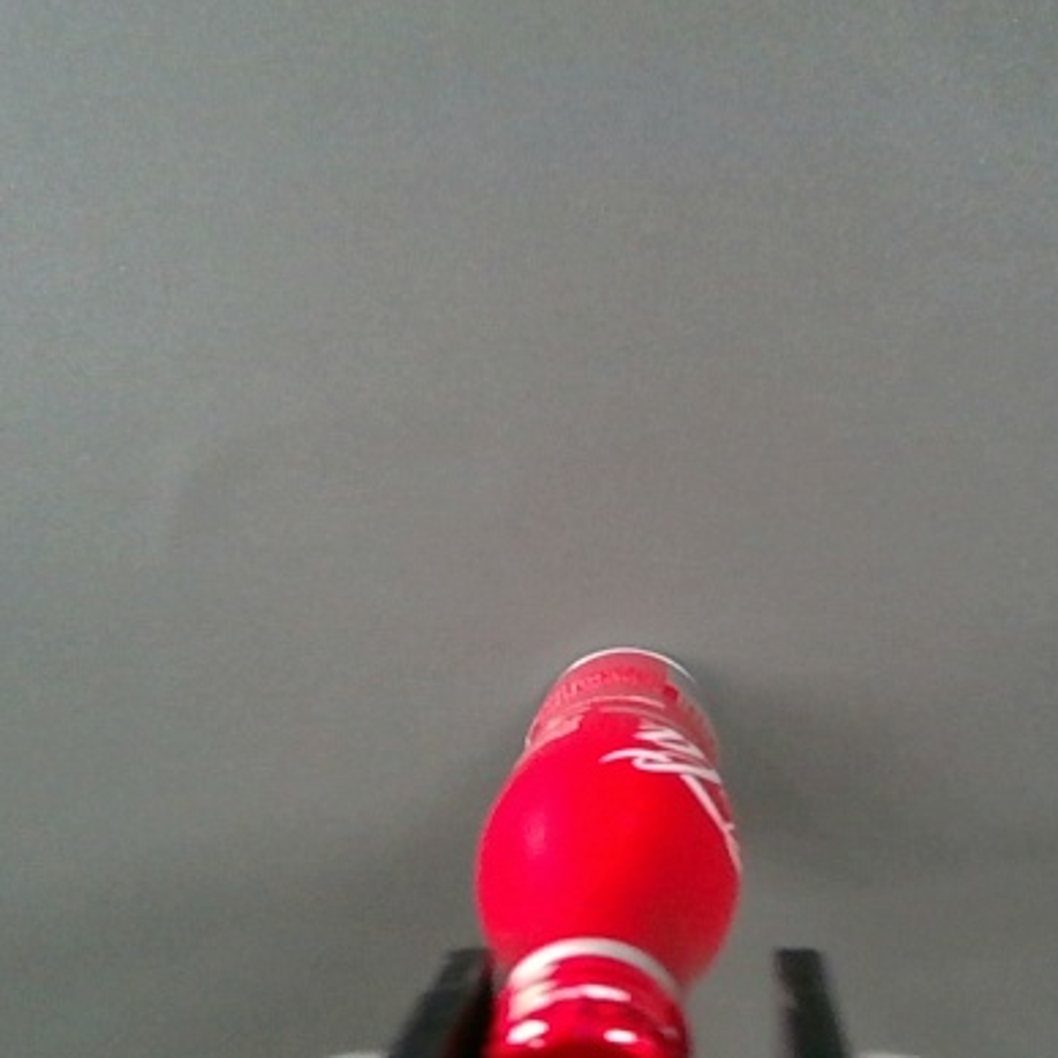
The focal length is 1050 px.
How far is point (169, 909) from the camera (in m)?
0.33
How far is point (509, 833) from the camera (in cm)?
18.2
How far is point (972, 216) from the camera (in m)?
0.29
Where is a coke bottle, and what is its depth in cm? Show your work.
Location: (610, 860)
Opposite edges: (482, 926), (727, 926)
Span in the image = 727 - 482 = 245 px
Physical span ≈ 4.1 cm
Depth = focal length * physical span / span in the image = 1050 * 4.1 / 245 = 17.6 cm
